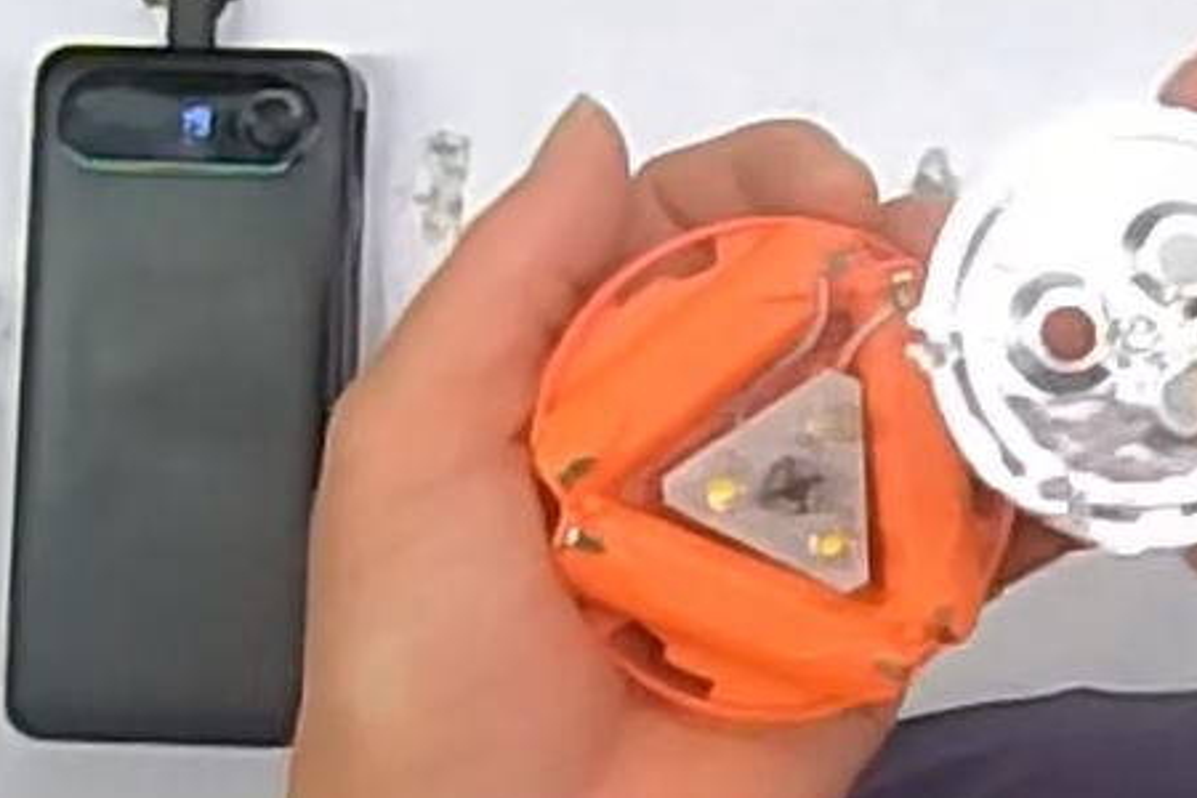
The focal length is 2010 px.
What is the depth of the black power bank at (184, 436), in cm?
46.1
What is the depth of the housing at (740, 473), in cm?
26.1
